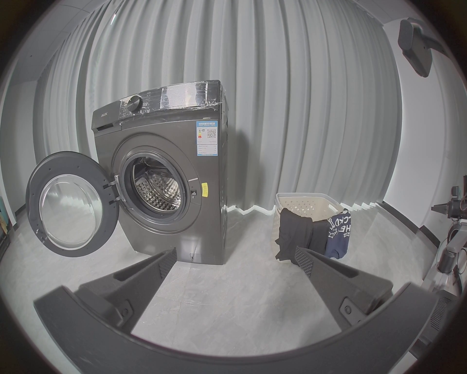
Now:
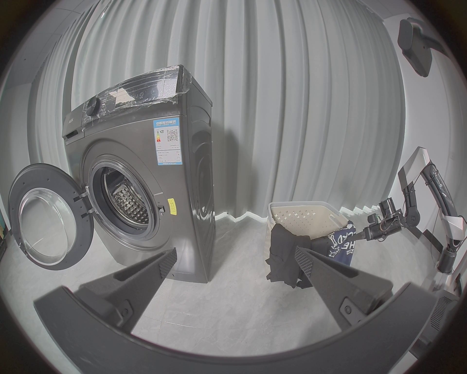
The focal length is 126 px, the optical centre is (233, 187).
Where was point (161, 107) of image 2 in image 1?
[203, 112]
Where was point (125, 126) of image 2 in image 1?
[169, 124]
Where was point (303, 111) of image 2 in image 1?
[305, 115]
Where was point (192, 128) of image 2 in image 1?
[221, 129]
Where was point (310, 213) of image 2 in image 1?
[311, 203]
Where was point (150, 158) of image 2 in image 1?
[191, 150]
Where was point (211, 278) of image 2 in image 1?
[225, 261]
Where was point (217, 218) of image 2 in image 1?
[228, 210]
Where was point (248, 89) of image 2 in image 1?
[258, 95]
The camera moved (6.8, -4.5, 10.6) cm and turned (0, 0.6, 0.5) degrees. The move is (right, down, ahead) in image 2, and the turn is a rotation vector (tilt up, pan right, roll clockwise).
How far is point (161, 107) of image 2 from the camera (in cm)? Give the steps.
Match in image 1: (203, 112)
Lens distortion: too large to triangulate
Depth by eye ~ 23.3 cm
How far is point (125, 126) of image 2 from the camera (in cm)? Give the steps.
Match in image 1: (169, 124)
Lens distortion: too large to triangulate
Depth by eye ~ 24.5 cm
